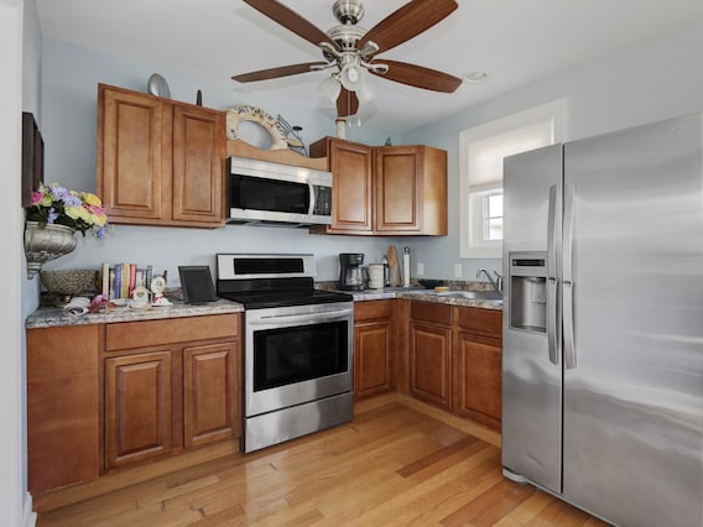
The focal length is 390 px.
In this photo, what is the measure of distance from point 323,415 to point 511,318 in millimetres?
1482

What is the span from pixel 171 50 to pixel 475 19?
1913mm

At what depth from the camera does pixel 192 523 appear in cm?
182

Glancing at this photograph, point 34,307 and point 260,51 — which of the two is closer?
point 34,307

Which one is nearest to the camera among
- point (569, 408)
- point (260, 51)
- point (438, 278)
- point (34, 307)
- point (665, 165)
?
point (665, 165)

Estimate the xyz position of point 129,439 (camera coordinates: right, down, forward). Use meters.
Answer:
(-1.18, 0.94, 2.13)

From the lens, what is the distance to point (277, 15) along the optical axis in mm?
1517

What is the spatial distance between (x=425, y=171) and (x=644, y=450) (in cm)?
256

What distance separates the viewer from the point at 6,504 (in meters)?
1.45

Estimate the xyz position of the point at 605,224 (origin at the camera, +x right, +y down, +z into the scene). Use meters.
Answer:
(1.13, -0.17, 1.68)

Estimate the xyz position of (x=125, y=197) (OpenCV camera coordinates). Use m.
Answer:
(-1.36, -0.40, 2.42)

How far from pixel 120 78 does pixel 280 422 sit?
254 centimetres

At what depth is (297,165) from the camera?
3.05m

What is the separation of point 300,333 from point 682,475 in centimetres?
208

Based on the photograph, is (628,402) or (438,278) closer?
(628,402)

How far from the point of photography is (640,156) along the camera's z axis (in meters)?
1.58

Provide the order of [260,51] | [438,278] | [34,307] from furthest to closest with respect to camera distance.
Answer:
[438,278]
[260,51]
[34,307]

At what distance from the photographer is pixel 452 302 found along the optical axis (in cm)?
274

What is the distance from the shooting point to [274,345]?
2569 mm

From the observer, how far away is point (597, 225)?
1707 mm

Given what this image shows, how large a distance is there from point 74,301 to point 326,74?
6.76ft

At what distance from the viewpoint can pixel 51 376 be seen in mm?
1926

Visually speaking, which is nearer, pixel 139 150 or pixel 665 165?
pixel 665 165
